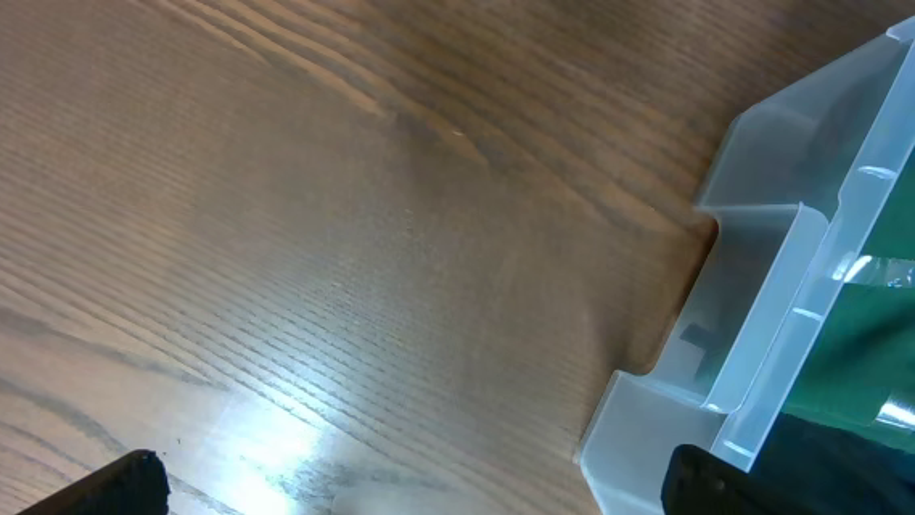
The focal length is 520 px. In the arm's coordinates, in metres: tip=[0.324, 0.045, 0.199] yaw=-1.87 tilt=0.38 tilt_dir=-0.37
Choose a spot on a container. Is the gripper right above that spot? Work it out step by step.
Container: at (816, 147)
Spot straight below the gripper: (391, 320)
Offset right in the image ≈ 0.193 m
Offset up in the image ≈ 0.091 m
Image right, in the arm's axes = (cos(yaw), sin(yaw)) = (cos(-1.87), sin(-1.87)) = (-0.295, -0.956)
Image up, in the arm's axes = (-sin(yaw), cos(yaw)) = (0.956, -0.295)
Move = offset right × image right + offset up × image up = 0.193 × (-0.295, -0.956) + 0.091 × (0.956, -0.295) = (0.030, -0.211) m
New position = tip + move = (0.324, 0.045) + (0.030, -0.211) = (0.354, -0.166) m
Distance to move = √(0.030² + (-0.211)²) = 0.213 m
Lined up (within 0.02 m)? 0.213 ≥ 0.02, so no
